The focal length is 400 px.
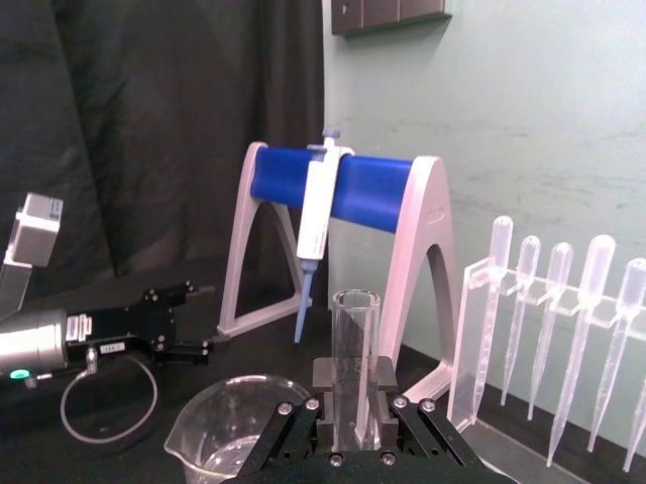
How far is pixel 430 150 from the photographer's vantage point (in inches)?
31.28

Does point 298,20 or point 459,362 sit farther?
point 298,20

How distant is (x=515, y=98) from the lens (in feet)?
2.154

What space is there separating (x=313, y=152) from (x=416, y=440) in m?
0.329

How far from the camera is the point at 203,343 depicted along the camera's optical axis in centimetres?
40.1

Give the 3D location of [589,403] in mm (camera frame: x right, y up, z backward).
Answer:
(470, -284, -691)

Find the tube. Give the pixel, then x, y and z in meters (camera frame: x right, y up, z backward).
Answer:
(355, 344), at (0.011, -0.034, -0.134)

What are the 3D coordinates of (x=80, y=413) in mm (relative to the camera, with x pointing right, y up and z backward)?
(-264, -187, -430)

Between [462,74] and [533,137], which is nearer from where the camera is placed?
[533,137]

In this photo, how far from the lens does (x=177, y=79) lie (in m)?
0.779

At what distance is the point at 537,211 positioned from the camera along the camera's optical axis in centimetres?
67.6

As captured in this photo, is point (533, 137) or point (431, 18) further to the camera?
point (431, 18)

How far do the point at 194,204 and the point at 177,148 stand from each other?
12.6 centimetres

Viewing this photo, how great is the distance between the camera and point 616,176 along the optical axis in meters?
0.583

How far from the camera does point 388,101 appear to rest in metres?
0.837

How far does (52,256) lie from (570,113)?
2.972ft

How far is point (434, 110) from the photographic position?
0.766 m

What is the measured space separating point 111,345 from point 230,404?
0.506 feet
